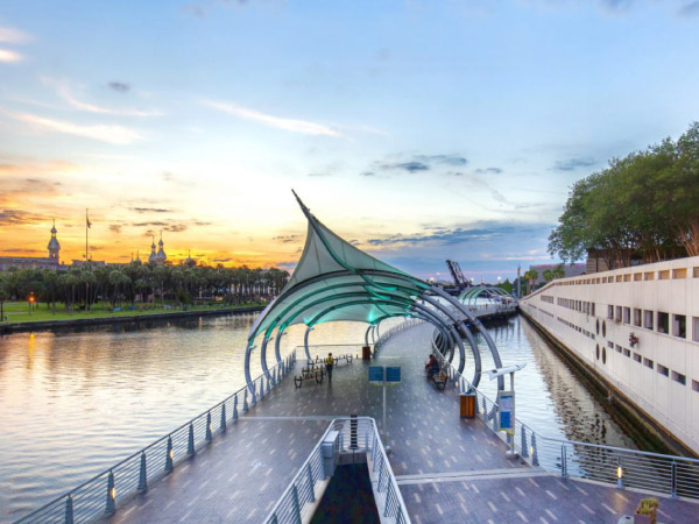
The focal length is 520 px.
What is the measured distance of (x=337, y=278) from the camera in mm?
22634

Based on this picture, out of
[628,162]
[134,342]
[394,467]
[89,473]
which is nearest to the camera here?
[394,467]

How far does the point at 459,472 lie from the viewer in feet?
39.7

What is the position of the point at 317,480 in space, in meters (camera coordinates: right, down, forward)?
(-0.70, 4.83, 11.60)

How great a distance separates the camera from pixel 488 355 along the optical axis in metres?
46.0

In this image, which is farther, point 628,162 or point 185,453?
point 628,162

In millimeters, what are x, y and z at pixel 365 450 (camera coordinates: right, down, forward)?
(408, 4782, 13297)

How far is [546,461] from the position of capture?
711 inches

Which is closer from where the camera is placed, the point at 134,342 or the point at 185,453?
the point at 185,453

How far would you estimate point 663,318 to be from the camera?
19.6 metres

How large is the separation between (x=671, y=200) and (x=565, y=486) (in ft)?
91.6

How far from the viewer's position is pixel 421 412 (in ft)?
60.8

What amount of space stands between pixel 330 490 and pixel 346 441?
1987 mm

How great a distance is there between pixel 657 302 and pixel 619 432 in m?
6.02

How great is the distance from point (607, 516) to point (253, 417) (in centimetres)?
1208

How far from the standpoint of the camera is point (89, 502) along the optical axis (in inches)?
553

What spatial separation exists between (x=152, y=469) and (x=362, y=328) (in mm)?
65624

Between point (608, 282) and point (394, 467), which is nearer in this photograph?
point (394, 467)

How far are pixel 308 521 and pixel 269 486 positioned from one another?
2.49 m

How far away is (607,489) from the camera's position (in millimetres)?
10781

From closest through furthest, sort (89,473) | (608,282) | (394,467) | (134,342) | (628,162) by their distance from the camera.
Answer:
1. (394,467)
2. (89,473)
3. (608,282)
4. (628,162)
5. (134,342)

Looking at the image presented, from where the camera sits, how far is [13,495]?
52.0 ft

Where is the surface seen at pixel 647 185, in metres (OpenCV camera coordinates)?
(19.40, -4.96, 33.57)
